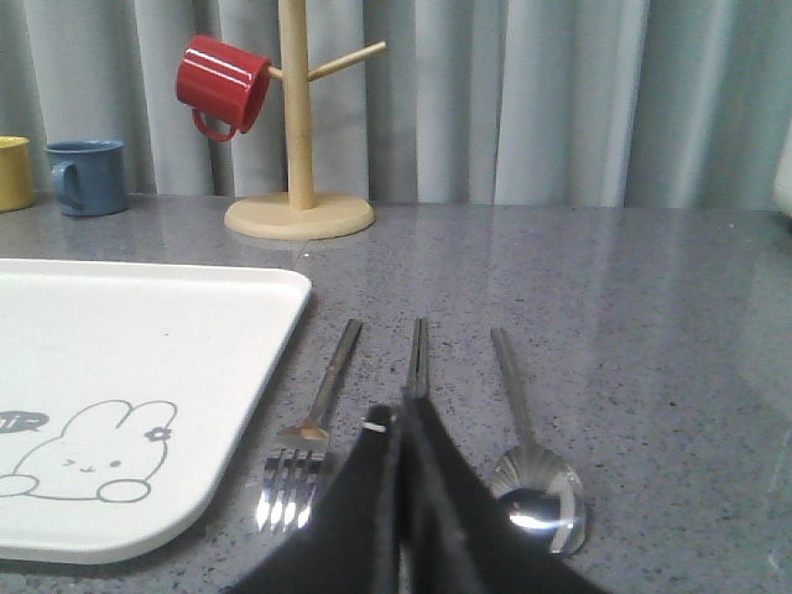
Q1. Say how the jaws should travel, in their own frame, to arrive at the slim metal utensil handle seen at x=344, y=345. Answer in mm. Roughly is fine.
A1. 33 mm to the left, 92 mm down, 229 mm forward

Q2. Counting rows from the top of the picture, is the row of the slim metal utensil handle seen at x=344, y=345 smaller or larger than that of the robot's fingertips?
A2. smaller

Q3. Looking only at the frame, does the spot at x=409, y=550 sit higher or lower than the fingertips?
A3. lower

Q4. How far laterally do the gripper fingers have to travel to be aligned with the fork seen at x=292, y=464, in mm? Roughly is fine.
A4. 46 mm to the left

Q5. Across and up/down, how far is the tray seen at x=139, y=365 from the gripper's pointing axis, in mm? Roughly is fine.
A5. 144 mm to the left, 91 mm down

